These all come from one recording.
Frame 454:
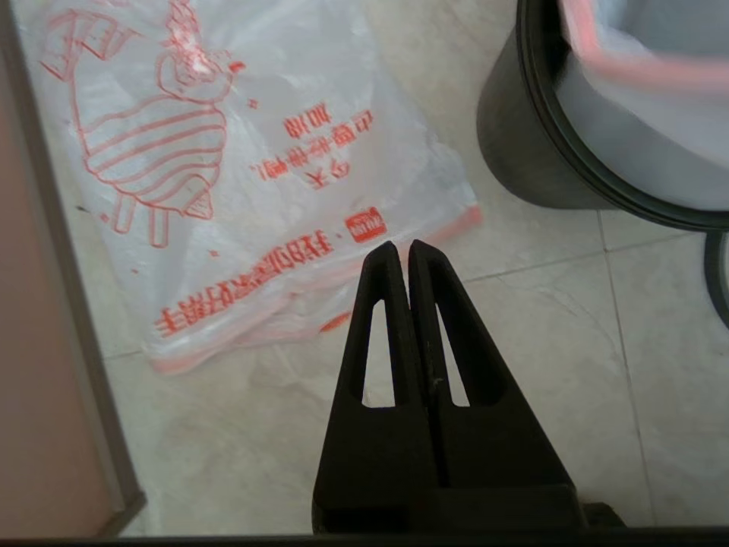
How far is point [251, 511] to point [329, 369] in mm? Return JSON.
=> {"result_mm": 201}
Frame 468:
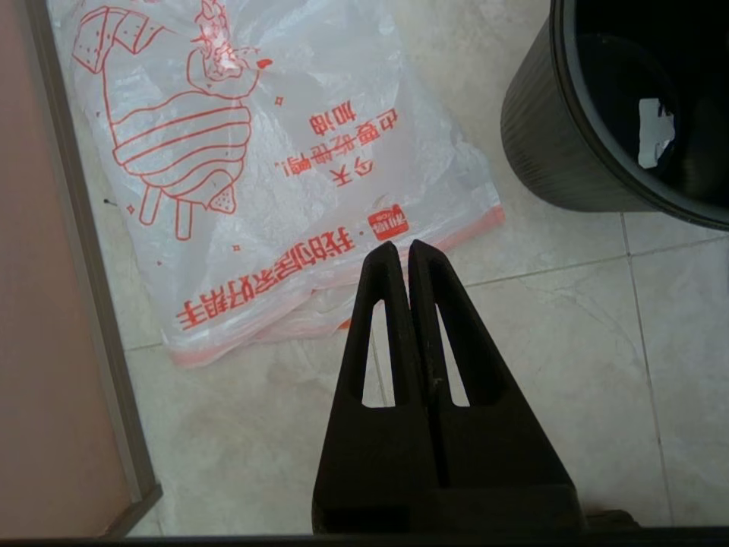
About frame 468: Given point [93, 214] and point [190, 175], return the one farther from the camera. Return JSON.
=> {"result": "point [93, 214]"}
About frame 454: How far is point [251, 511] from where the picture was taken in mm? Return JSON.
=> {"result_mm": 593}
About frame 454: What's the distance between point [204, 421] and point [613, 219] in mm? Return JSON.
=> {"result_mm": 531}
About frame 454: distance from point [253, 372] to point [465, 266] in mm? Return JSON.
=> {"result_mm": 277}
